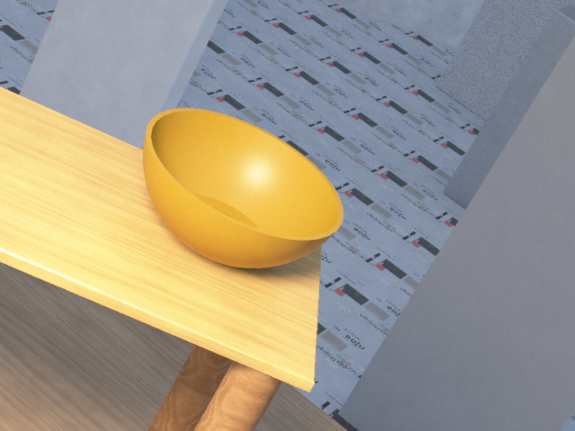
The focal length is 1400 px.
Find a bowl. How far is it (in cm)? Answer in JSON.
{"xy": [236, 189], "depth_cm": 82.9}
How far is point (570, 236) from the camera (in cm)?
209.1
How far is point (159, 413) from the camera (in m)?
0.913
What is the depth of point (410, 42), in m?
4.083
